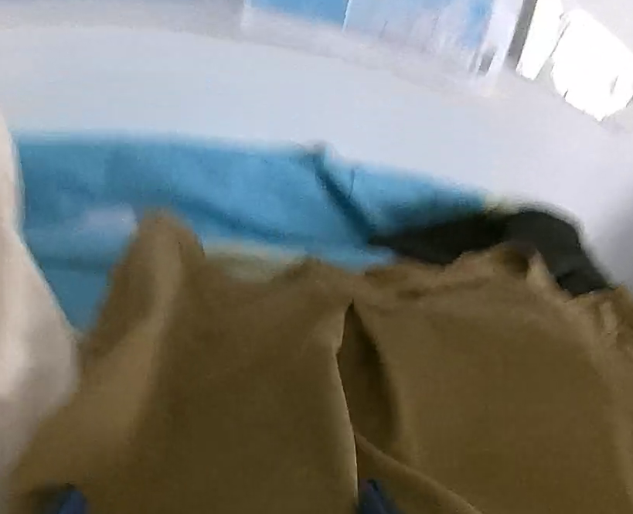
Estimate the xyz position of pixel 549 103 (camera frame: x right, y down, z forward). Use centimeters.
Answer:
(26.5, -18.2, 47.1)

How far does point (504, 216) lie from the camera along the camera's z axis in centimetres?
50.0

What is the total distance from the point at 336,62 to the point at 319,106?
42mm

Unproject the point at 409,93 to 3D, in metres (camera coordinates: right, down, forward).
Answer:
(0.090, -0.153, 0.419)

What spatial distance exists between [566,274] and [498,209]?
136 mm

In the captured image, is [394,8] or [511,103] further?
[511,103]

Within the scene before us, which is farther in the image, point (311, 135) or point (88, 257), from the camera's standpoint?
point (311, 135)

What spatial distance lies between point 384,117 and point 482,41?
132mm

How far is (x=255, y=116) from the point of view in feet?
1.26

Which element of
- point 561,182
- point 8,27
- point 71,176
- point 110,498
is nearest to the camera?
point 110,498

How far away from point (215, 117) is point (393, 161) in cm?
17.6

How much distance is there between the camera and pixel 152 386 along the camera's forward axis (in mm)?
158

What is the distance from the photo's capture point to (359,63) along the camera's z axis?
0.39 metres

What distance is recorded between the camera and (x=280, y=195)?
0.38 m

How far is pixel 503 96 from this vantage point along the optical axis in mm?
449

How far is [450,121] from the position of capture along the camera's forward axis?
44.9 cm

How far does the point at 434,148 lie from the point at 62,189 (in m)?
0.34

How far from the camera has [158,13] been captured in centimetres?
30.8

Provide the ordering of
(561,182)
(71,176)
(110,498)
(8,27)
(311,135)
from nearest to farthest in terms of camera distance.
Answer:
(110,498) → (8,27) → (71,176) → (311,135) → (561,182)

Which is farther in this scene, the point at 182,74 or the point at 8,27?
the point at 182,74

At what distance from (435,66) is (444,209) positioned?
0.492ft

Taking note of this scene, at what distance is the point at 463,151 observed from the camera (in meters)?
0.47

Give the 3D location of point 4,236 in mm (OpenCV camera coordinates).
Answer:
(-125, -14, 165)
